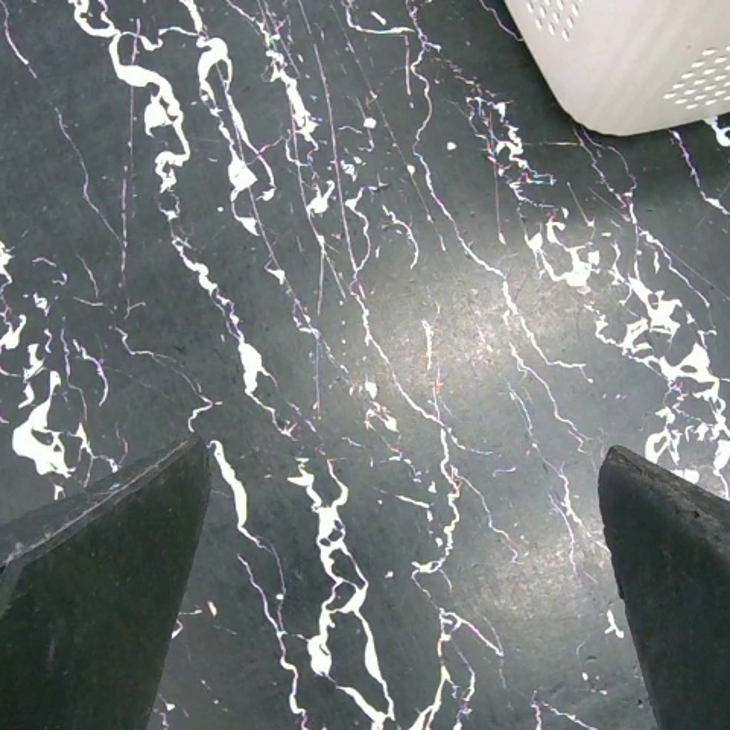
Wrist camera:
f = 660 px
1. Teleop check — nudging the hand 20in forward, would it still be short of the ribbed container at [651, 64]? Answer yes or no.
no
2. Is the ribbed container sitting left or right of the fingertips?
My answer: right.
